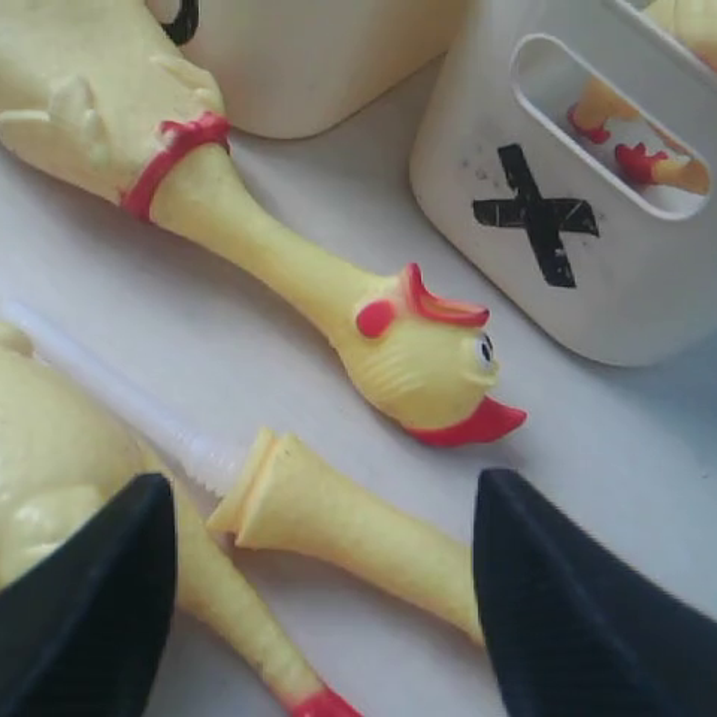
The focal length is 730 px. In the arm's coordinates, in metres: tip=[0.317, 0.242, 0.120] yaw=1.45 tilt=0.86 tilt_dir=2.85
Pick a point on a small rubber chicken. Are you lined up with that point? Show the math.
Small rubber chicken: at (351, 526)
Where the gripper would land if it went straight down: (234, 612)
Offset right in the image ≈ 0.033 m
Offset up in the image ≈ 0.024 m
Image right, in the arm's axes = (cos(yaw), sin(yaw)) = (cos(1.45), sin(1.45)) = (0.121, 0.993)
Image up, in the arm's axes = (-sin(yaw), cos(yaw)) = (-0.993, 0.121)
Move = offset right × image right + offset up × image up = 0.033 × (0.121, 0.993) + 0.024 × (-0.993, 0.121) = (-0.020, 0.036) m
Goal = tip + move = (0.317, 0.242) + (-0.020, 0.036) = (0.297, 0.278) m
Distance to move = √((-0.020)² + 0.036²) = 0.041 m
Lined up (within 0.02 m)? 0.041 ≥ 0.02, so no
